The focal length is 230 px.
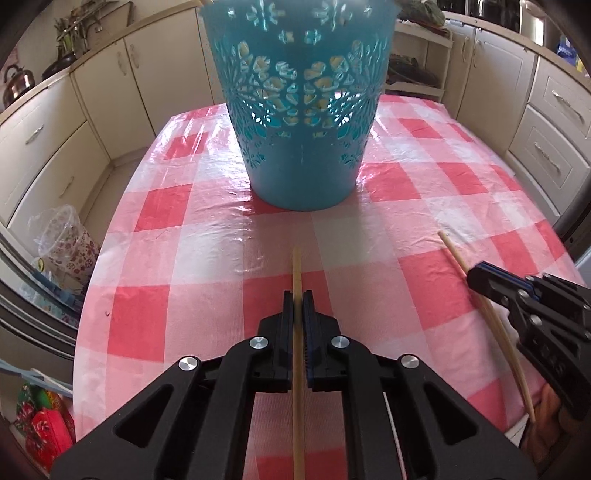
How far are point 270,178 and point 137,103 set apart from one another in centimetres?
120.8

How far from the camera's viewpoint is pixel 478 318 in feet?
0.386

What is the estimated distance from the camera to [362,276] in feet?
0.485

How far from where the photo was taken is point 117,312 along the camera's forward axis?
0.424ft

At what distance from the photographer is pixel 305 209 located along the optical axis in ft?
0.600

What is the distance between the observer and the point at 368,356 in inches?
2.66

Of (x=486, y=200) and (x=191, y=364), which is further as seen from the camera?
(x=486, y=200)

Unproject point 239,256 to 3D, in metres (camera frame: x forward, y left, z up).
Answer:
(0.161, 0.039, -0.012)

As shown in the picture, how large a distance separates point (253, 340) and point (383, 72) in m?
0.160

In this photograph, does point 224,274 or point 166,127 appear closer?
point 224,274

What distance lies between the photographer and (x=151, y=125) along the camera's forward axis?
93.4 cm

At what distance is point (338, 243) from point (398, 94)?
3.329ft

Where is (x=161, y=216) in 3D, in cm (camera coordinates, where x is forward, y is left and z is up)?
(18.7, 12.4, 2.3)

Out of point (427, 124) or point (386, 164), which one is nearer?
point (386, 164)

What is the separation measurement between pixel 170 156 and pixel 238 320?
225 millimetres

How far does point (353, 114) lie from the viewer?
0.381 ft

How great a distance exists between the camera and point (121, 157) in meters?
1.021

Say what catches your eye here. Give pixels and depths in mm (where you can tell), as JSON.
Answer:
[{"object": "plastic bag", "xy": [63, 236]}, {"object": "wooden chopstick", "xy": [296, 266], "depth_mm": 148}, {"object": "blue perforated basket", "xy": [303, 111], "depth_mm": 108}]
